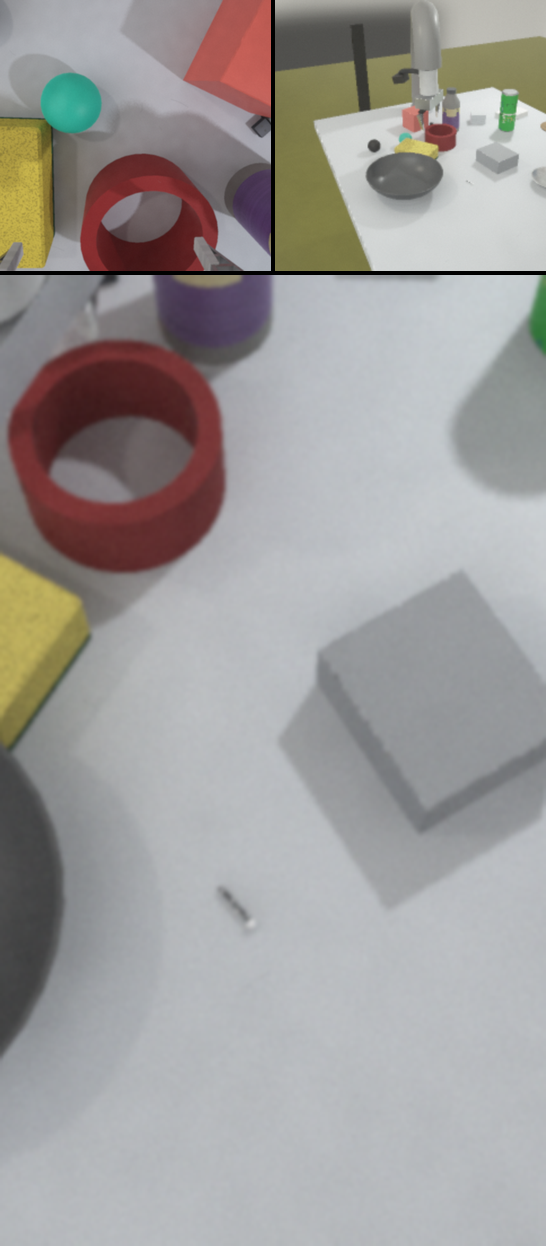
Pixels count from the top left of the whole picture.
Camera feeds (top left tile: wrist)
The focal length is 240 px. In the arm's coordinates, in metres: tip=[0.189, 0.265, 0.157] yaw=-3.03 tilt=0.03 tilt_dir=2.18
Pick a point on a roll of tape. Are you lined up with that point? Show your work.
Roll of tape: at (159, 249)
Spot straight below the gripper: (107, 184)
Error right in the image: about 0.045 m
Error up in the image: about -0.056 m
Image right, in the arm's axes = (cos(yaw), sin(yaw)) = (cos(-3.03), sin(-3.03)) = (-0.994, -0.111)
Image up, in the arm's axes = (-sin(yaw), cos(yaw)) = (0.111, -0.994)
Move = error right * image right + error up * image up = 0.045 * (-0.994, -0.111) + (-0.056) * (0.111, -0.994) = (-0.051, 0.051) m
Target = tip + move = (0.189, 0.265) + (-0.051, 0.051) = (0.138, 0.316) m
Length of the move = sqrt((-0.051)^2 + 0.051^2) = 0.072 m
Lined up (within 0.02 m)? 0.072 >= 0.02, so no
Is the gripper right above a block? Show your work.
Block: at (250, 57)
Spot straight below the gripper: (107, 184)
Error right in the image: about 0.077 m
Error up in the image: about 0.100 m
Image right, in the arm's axes = (cos(yaw), sin(yaw)) = (cos(-3.03), sin(-3.03)) = (-0.994, -0.111)
Image up, in the arm's axes = (-sin(yaw), cos(yaw)) = (0.111, -0.994)
Move = error right * image right + error up * image up = 0.077 * (-0.994, -0.111) + 0.100 * (0.111, -0.994) = (-0.065, -0.108) m
Target = tip + move = (0.189, 0.265) + (-0.065, -0.108) = (0.124, 0.157) m
Length of the move = sqrt((-0.065)^2 + (-0.108)^2) = 0.126 m
Lined up (within 0.02 m)? 0.126 >= 0.02, so no
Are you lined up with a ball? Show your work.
Ball: at (70, 103)
Spot straight below the gripper: (107, 184)
Error right in the image: about -0.023 m
Error up in the image: about 0.075 m
Image right, in the arm's axes = (cos(yaw), sin(yaw)) = (cos(-3.03), sin(-3.03)) = (-0.994, -0.111)
Image up, in the arm's axes = (-sin(yaw), cos(yaw)) = (0.111, -0.994)
Move = error right * image right + error up * image up = -0.023 * (-0.994, -0.111) + 0.075 * (0.111, -0.994) = (0.031, -0.072) m
Target = tip + move = (0.189, 0.265) + (0.031, -0.072) = (0.220, 0.193) m
Length of the move = sqrt(0.031^2 + (-0.072)^2) = 0.078 m
Lined up (within 0.02 m)? 0.078 >= 0.02, so no
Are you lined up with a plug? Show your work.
Plug: at (265, 125)
Spot straight below the gripper: (107, 184)
Error right in the image: about 0.131 m
Error up in the image: about 0.052 m
Image right, in the arm's axes = (cos(yaw), sin(yaw)) = (cos(-3.03), sin(-3.03)) = (-0.994, -0.111)
Image up, in the arm's axes = (-sin(yaw), cos(yaw)) = (0.111, -0.994)
Move = error right * image right + error up * image up = 0.131 * (-0.994, -0.111) + 0.052 * (0.111, -0.994) = (-0.124, -0.066) m
Target = tip + move = (0.189, 0.265) + (-0.124, -0.066) = (0.065, 0.199) m
Length of the move = sqrt((-0.124)^2 + (-0.066)^2) = 0.140 m
Lined up (within 0.02 m)? 0.140 >= 0.02, so no
